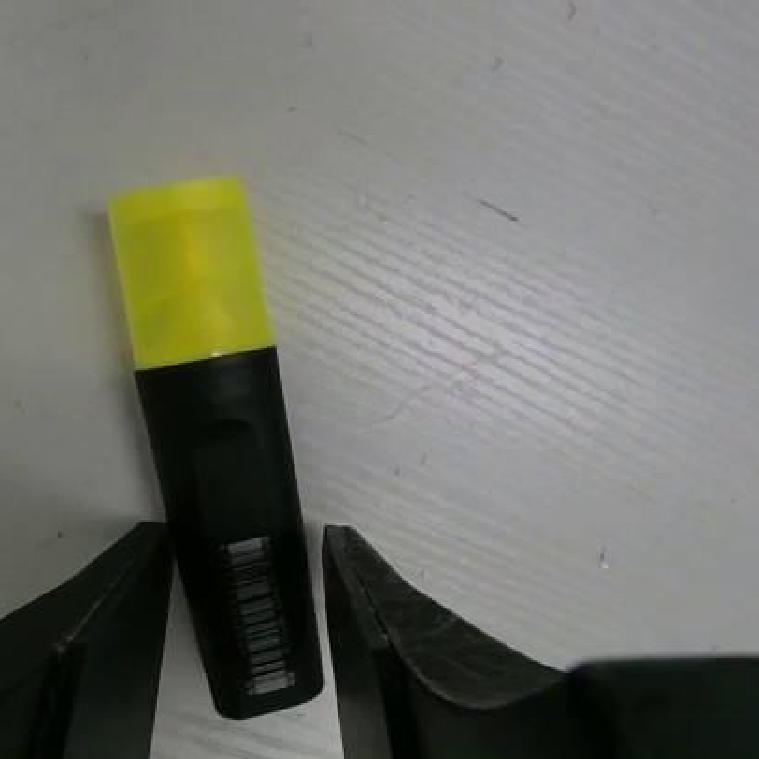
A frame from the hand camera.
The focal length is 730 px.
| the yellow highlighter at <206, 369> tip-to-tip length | 4.1 inches. |
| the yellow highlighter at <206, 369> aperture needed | 1.0 inches. |
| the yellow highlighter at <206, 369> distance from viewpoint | 5.3 inches. |
